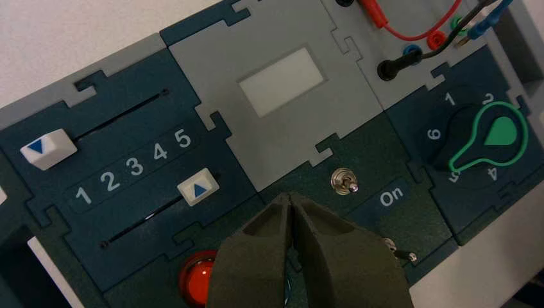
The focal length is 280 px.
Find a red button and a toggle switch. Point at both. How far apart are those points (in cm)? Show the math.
Red button: pixel (196, 282), depth ~ 14.7 cm
Toggle switch: pixel (343, 182), depth ~ 17.2 cm
Gap in the image plane ~ 9.9 cm
Depth gap = 17.2 - 14.7 = 2.5 cm
Straight-line distance = sqrt(gap in the image plane**2 + depth gap**2) = sqrt(9.9**2 + 2.5**2) = 10.2 cm
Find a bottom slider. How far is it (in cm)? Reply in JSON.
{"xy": [197, 190], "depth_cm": 14.3}
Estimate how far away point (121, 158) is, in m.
0.149
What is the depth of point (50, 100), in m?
0.144
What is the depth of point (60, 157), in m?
0.138
